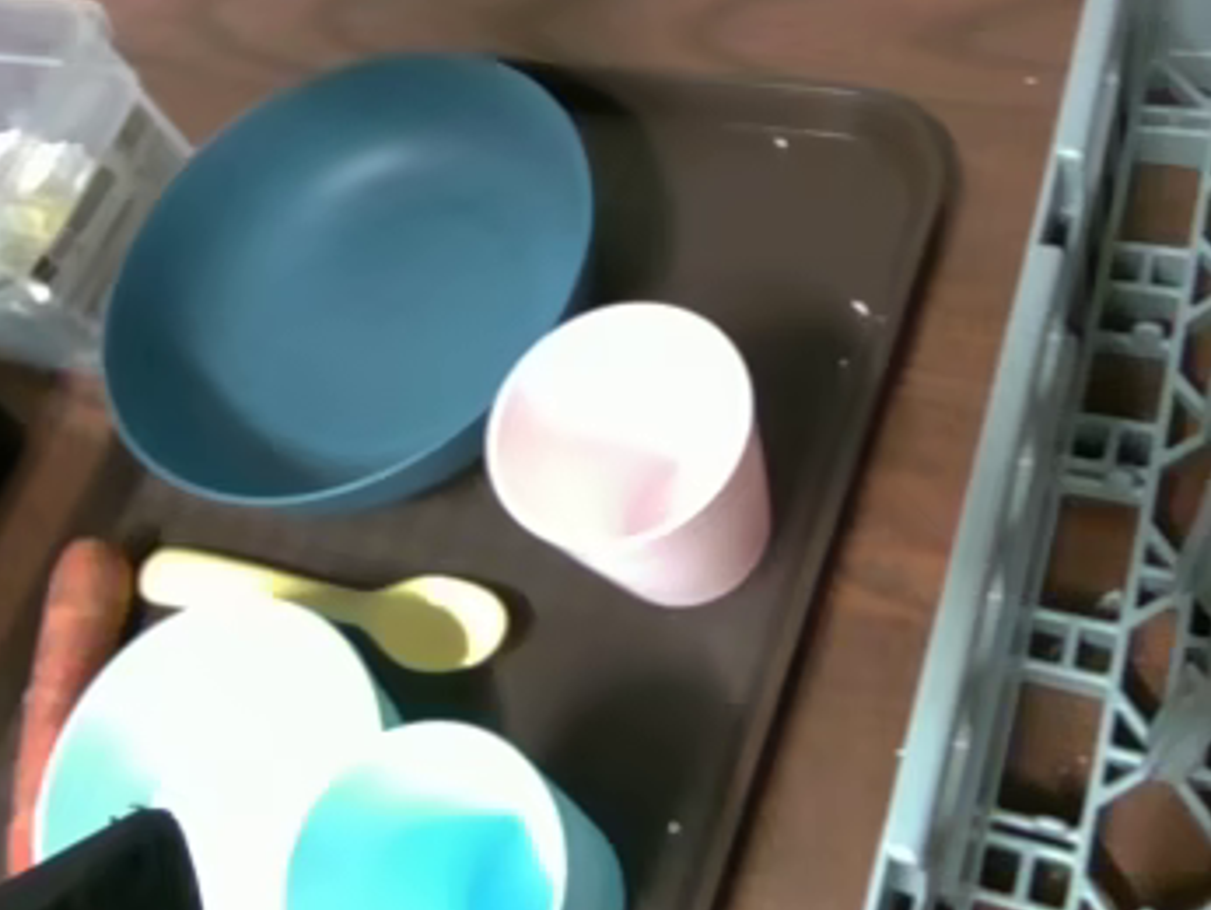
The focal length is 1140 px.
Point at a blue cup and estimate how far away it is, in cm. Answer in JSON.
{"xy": [453, 873], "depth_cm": 34.5}
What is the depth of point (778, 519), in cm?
38.8
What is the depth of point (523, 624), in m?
0.394
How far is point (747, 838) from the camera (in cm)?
34.7
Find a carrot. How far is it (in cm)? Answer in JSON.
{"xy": [85, 596], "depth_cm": 41.4}
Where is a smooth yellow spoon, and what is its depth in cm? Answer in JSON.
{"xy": [435, 617], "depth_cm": 39.1}
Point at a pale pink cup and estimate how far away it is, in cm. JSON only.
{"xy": [624, 428], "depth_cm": 36.0}
